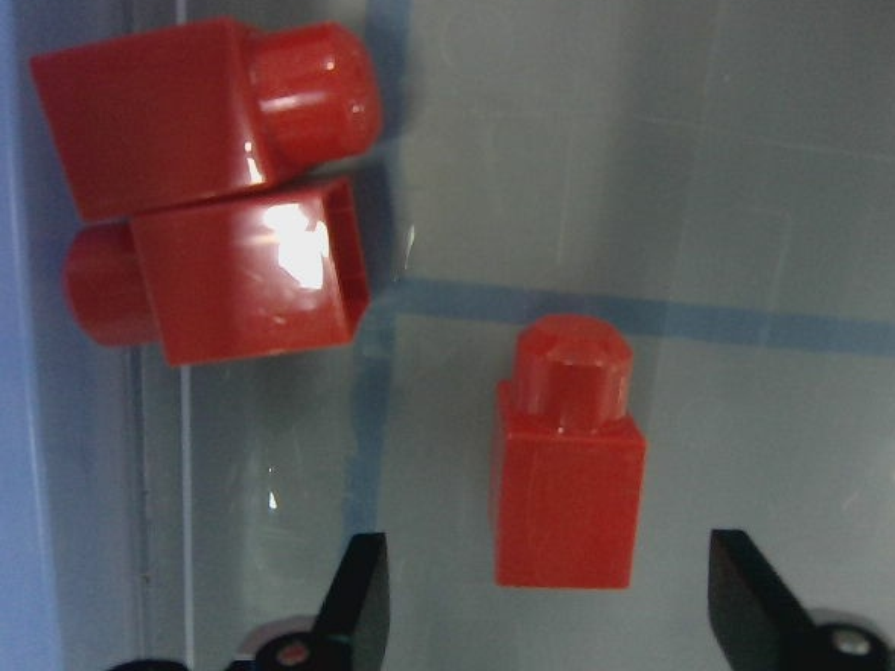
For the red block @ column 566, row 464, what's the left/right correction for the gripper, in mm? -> right by 4 mm
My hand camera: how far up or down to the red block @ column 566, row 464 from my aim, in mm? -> up by 25 mm
